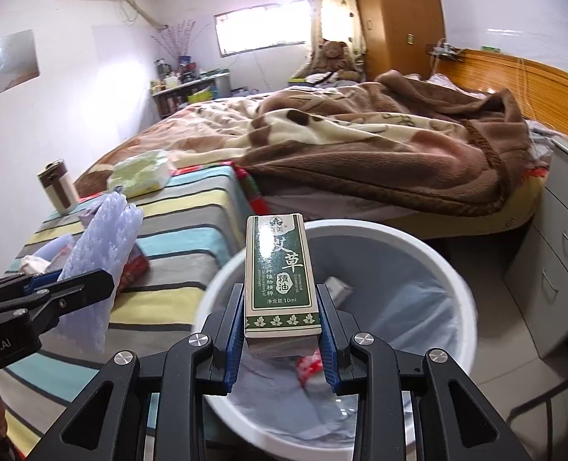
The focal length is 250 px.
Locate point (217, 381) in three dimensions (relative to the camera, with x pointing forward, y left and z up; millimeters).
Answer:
(63, 19, -45)

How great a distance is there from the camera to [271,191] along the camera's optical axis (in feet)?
1.767

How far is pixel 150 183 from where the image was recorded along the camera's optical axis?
1.390 feet

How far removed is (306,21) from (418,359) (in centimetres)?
287.4

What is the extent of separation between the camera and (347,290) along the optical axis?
283mm

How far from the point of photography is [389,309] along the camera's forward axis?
258 millimetres

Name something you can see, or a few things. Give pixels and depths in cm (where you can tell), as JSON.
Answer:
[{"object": "tall wooden wardrobe", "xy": [397, 12]}, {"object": "big bed", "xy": [364, 155], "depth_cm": 49.2}, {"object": "cluttered shelf", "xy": [188, 92], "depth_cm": 217.0}, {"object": "curtained window", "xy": [262, 32]}, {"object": "teddy bear", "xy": [333, 54], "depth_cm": 198.7}, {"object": "wooden headboard", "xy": [528, 78]}]

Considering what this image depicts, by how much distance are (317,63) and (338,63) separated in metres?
0.212

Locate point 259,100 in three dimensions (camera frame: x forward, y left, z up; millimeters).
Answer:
(1222, 128, 698)

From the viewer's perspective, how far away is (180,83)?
2081 millimetres

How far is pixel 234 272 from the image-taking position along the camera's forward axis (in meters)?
0.245

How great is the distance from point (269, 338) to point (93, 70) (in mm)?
2198

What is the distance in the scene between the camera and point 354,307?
0.294 meters

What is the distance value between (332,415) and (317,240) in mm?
202

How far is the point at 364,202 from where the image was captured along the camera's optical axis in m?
0.512

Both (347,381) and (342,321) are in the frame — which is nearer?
(347,381)

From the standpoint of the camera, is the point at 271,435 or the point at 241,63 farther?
the point at 241,63

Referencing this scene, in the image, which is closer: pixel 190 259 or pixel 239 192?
pixel 190 259
